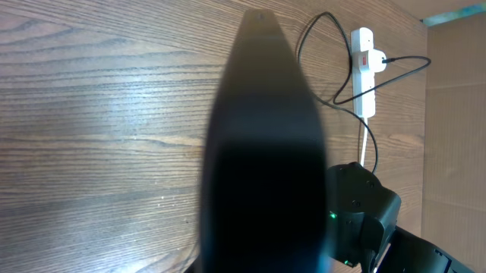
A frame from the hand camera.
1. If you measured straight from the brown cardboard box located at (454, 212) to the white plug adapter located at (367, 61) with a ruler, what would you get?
63.8 centimetres
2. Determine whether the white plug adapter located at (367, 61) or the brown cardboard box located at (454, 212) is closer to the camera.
the white plug adapter
